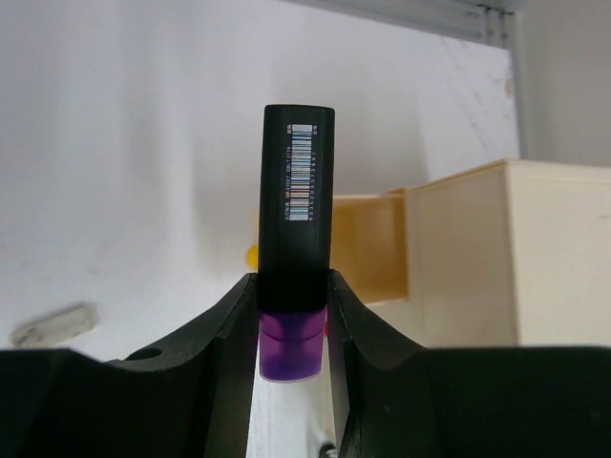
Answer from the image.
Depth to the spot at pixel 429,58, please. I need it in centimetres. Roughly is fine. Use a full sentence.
From the lens, the spot at pixel 429,58 is about 48 cm away.
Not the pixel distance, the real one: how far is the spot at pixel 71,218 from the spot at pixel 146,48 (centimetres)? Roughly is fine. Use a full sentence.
Between the spot at pixel 71,218 and the spot at pixel 146,48, the distance is 17 cm.
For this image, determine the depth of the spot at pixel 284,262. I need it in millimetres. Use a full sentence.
The spot at pixel 284,262 appears at a camera distance of 134 mm.
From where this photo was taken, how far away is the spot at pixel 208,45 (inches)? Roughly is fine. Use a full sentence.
From the viewpoint of this photo, the spot at pixel 208,45 is 15 in away.
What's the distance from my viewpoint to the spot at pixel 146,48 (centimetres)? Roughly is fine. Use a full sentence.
The spot at pixel 146,48 sits 35 cm from the camera.
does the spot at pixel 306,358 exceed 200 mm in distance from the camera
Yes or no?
No
